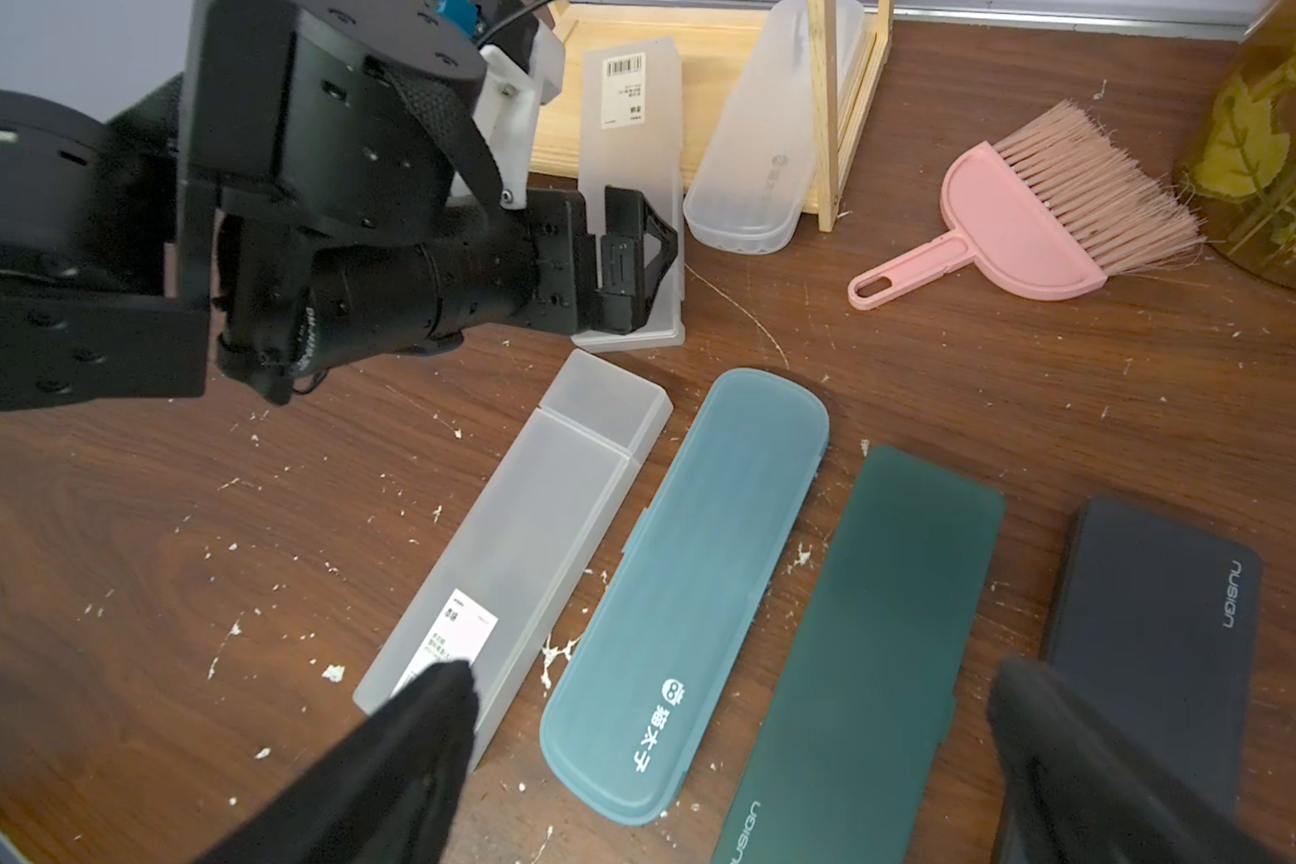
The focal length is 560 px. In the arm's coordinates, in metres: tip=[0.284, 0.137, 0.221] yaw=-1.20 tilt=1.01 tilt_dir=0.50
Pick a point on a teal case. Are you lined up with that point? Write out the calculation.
Teal case: pixel (690, 593)
Going straight down, the gripper lands at: (795, 719)
Offset right in the image ≈ -0.051 m
Offset up in the image ≈ 0.053 m
Image right, in the arm's axes = (cos(yaw), sin(yaw)) = (cos(-1.20), sin(-1.20)) = (0.362, -0.932)
Image up, in the arm's axes = (-sin(yaw), cos(yaw)) = (0.932, 0.362)
Move = offset right * image right + offset up * image up = -0.051 * (0.362, -0.932) + 0.053 * (0.932, 0.362) = (0.031, 0.067) m
New position = tip + move = (0.284, 0.137) + (0.031, 0.067) = (0.315, 0.204) m
Length of the move = sqrt(0.031^2 + 0.067^2) = 0.074 m
Lined up (within 0.02 m)? 0.074 >= 0.02, so no
